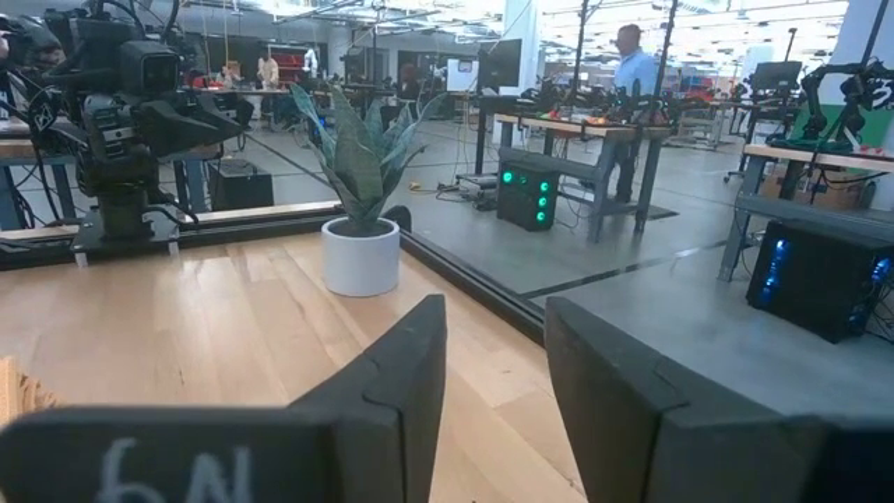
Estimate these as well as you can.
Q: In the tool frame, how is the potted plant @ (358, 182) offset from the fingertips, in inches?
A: left 4.6 inches, then down 1.8 inches, then forward 15.7 inches
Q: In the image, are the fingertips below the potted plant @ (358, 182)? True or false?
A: true
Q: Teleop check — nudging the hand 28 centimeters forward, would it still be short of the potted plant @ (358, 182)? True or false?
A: true
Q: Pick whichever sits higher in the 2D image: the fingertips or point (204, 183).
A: point (204, 183)
